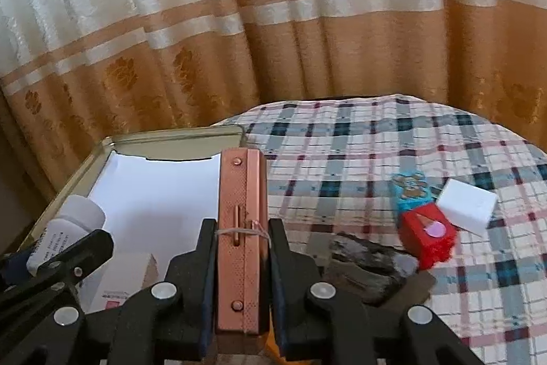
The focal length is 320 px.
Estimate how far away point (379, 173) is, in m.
0.313
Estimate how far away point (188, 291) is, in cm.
8.0
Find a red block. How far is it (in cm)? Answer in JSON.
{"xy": [428, 234], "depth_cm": 20.0}
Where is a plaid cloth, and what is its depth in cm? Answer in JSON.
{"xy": [329, 159], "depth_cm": 35.7}
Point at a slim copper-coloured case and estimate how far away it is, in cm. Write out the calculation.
Location: (242, 196)
Endpoints: (218, 250), (268, 250)
Span in pixels = 268 - 218 = 50 px
Real span ≈ 1.6 cm
Depth = focal length × real span / span in pixels = 320 × 1.6 / 50 = 10.2 cm
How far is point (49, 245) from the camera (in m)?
0.151
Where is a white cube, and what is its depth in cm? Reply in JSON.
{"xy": [465, 204], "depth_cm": 21.9}
